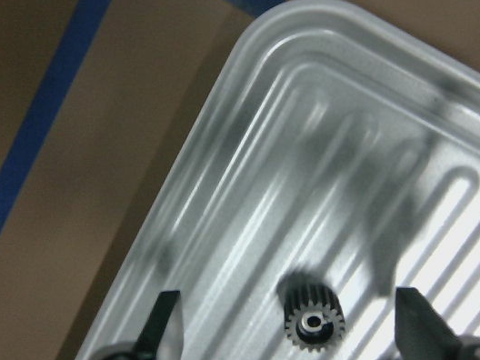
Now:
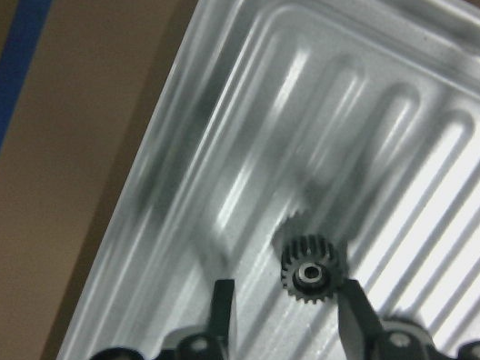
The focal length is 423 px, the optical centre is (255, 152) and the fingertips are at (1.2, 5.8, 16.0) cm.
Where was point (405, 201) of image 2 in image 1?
[411, 249]
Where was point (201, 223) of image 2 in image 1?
[213, 259]
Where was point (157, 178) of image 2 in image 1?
[176, 214]
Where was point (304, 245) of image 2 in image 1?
[305, 295]
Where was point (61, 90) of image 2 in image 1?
[90, 127]
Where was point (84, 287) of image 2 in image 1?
[96, 315]
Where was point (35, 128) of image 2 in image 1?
[61, 160]
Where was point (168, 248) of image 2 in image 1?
[180, 282]
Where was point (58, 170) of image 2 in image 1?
[81, 200]
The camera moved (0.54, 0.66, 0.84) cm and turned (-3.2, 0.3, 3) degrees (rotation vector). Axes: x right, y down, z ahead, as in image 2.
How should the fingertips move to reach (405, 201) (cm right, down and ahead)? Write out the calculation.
In image 1: (411, 249)
Lens distortion: small
With the camera's turn undone = (411, 249) rotated by (3.2, -0.3, -3) degrees = (411, 216)
Shift in y = 216 - 201 = 15 px
Pixels from centre = 216 - 152 = 64 px
Depth = (focal length * move down - pixels from centre * move ahead) / shift = (423 * 0.66 - 64 * 0.84) / 15 = (279.18 - 53.76) / 15 = 225.42 / 15 = 15.0 cm
Right of the camera = (x - centre x) * depth / focal length = (405 - 255) * 15.0 / 423 = 5.3 cm
Down from the camera = (y - centre y) * depth / focal length = (201 - 152) * 15.0 / 423 = 1.7 cm
From the fingertips = (right, down, depth) - fingertips = (5.3, 1.7, 15.0) - (1.2, 5.8, 16.0) = (4.1, -4.1, -1.0) cm
Between the fingers? no
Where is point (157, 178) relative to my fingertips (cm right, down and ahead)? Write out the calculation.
In image 1: (176, 214)
Lens distortion: small
With the camera's turn undone = (176, 214) rotated by (3.2, -0.3, -3) degrees = (177, 194)
Shift in x = 177 - 157 = 20 px
Pixels from centre = 177 - 255 = -78 px
Depth = (focal length * move right - pixels from centre * move ahead) / shift = (423 * 0.54 - (-78) * 0.84) / 20 = (228.42 - (-65.52)) / 20 = 293.94 / 20 = 14.7 cm
Right of the camera = (x - centre x) * depth / focal length = (157 - 255) * 14.7 / 423 = -3.4 cm
Down from the camera = (y - centre y) * depth / focal length = (178 - 152) * 14.7 / 423 = 0.9 cm
From the fingertips = (right, down, depth) - fingertips = (-3.4, 0.9, 14.7) - (1.2, 5.8, 16.0) = (-4.6, -4.9, -1.3) cm
Between the fingers? no
